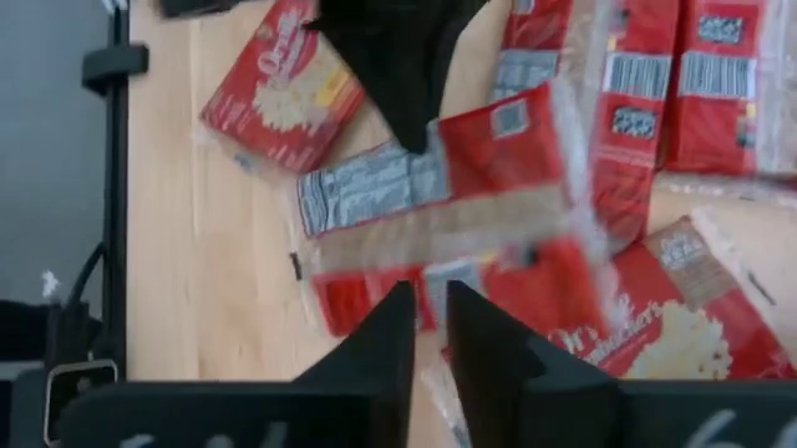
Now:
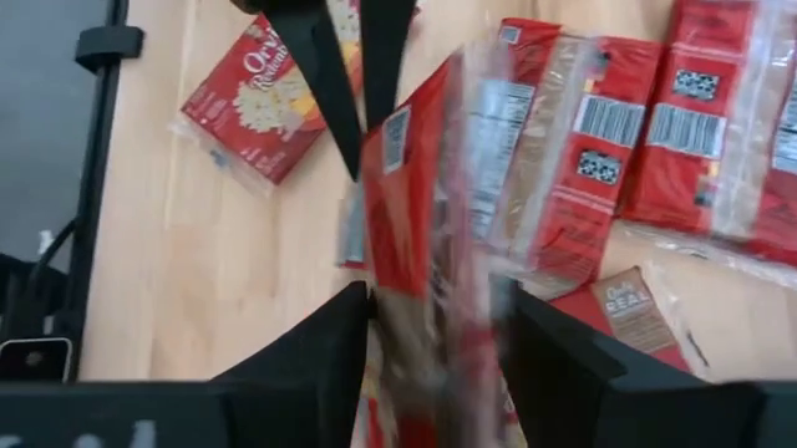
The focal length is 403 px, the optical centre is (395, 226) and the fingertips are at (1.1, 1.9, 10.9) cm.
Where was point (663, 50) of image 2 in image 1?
[682, 0]
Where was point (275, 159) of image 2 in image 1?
[304, 155]
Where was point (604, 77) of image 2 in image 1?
[626, 34]
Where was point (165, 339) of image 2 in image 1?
[211, 349]
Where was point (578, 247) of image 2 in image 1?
[624, 204]
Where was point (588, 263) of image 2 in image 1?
[635, 219]
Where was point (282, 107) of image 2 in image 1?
[303, 103]
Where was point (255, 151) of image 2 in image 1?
[282, 149]
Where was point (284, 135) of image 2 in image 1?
[309, 129]
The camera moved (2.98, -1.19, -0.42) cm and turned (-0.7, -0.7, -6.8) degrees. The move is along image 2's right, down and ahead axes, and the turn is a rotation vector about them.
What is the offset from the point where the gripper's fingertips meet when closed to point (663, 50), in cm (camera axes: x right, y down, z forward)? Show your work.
Same point in image 1: (682, 0)
Lens distortion: small
With the camera's turn undone = (682, 0) rotated by (0.7, 0.7, 6.8) degrees = (717, 28)
Disparity in x = 717 - 663 = 54 px
Pixels from centre = 717 - 395 = 322 px
Depth = (focal length * move right - pixels from centre * move ahead) / disparity = (403 * 2.98 - 322 * (-0.42)) / 54 = (1200.94 - (-135.24)) / 54 = 1336.18 / 54 = 24.7 cm
Right of the camera: about 16.6 cm
Down from the camera: about -11.0 cm
From the fingertips = (right, down, depth) - fingertips = (16.6, -11.0, 24.7) - (1.1, 1.9, 10.9) = (15.5, -12.9, 13.8) cm
If I closed now, would that point be between the fingertips? no
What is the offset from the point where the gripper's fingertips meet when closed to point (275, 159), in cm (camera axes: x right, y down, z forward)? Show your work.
Same point in image 1: (304, 155)
Lens distortion: small
With the camera's turn undone = (304, 155) rotated by (0.7, 0.7, 6.8) degrees = (318, 140)
Disparity in x = 318 - 275 = 43 px
Pixels from centre = 318 - 395 = -77 px
Depth = (focal length * move right - pixels from centre * move ahead) / disparity = (403 * 2.98 - (-77) * (-0.42)) / 43 = (1200.94 - 32.34) / 43 = 1168.6 / 43 = 27.2 cm
Right of the camera = (x - centre x) * depth / focal length = (275 - 395) * 27.2 / 403 = -8.1 cm
Down from the camera = (y - centre y) * depth / focal length = (159 - 226) * 27.2 / 403 = -4.5 cm
From the fingertips = (right, down, depth) - fingertips = (-8.1, -4.5, 27.2) - (1.1, 1.9, 10.9) = (-9.2, -6.4, 16.3) cm
If I closed now, would that point be between the fingertips? no
